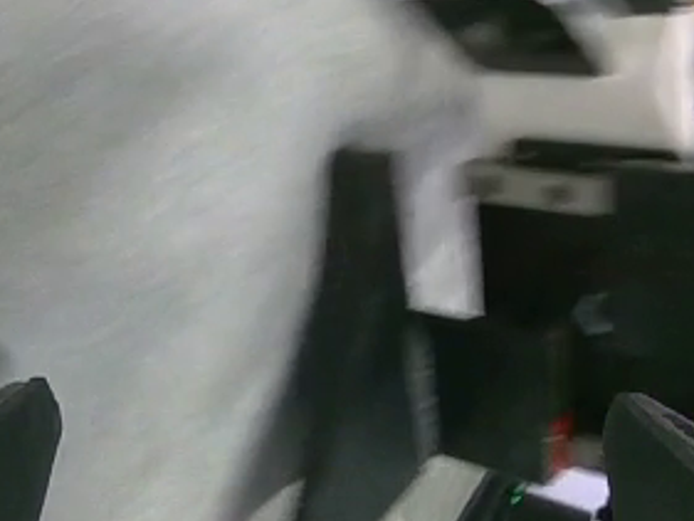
<question>camera to the spot at (x=549, y=107) distance pls
1. 24.7 cm
2. 14.4 cm</question>
<answer>1. 24.7 cm</answer>
<question>How far from the spot at (x=465, y=23) is the spot at (x=584, y=379)?
1. 15.1 cm
2. 21.5 cm
3. 30.7 cm
4. 10.6 cm</question>
<answer>4. 10.6 cm</answer>
<question>Find the distance between the spot at (x=524, y=258) and the camera.
1. 52.8 cm
2. 37.7 cm
3. 26.9 cm</question>
<answer>3. 26.9 cm</answer>
<question>Which object, the spot at (x=648, y=100) or the spot at (x=584, y=379), has more distance to the camera?
1. the spot at (x=584, y=379)
2. the spot at (x=648, y=100)</question>
<answer>1. the spot at (x=584, y=379)</answer>
<question>What depth does the camera see the spot at (x=596, y=109) at?
1. 24.0 cm
2. 16.0 cm</question>
<answer>1. 24.0 cm</answer>
<question>Is the spot at (x=465, y=23) farther from the camera than the spot at (x=255, y=460), or is it the other way around?
1. the spot at (x=465, y=23)
2. the spot at (x=255, y=460)</question>
<answer>2. the spot at (x=255, y=460)</answer>
